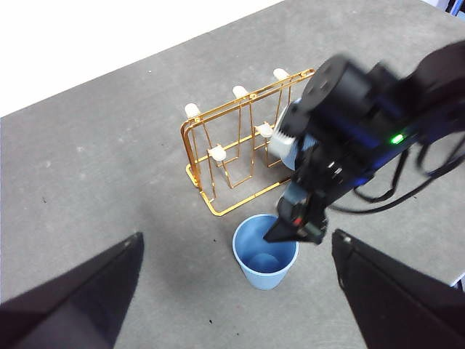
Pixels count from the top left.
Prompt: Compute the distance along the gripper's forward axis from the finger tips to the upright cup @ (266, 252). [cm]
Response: The approach-axis offset between the TCP and the upright cup @ (266, 252) is 32 centimetres.

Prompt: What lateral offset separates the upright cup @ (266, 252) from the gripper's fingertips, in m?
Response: The sideways correction needed to align the end effector with the upright cup @ (266, 252) is 0.04 metres to the right.

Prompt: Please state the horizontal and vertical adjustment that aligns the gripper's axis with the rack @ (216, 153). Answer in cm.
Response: To center the rack @ (216, 153) on the tool axis, the gripper moves 3 centimetres to the left and 6 centimetres down.

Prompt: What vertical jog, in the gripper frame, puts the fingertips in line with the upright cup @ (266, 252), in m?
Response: For the arm to point straight at the upright cup @ (266, 252), its up/down shift in the gripper's frame is 0.22 metres down.

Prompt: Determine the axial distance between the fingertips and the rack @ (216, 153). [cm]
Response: The axial distance from the jaws to the rack @ (216, 153) is 32 centimetres.

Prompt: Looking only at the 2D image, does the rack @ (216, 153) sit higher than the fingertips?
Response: Yes.

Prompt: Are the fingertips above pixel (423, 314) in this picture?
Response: Yes.

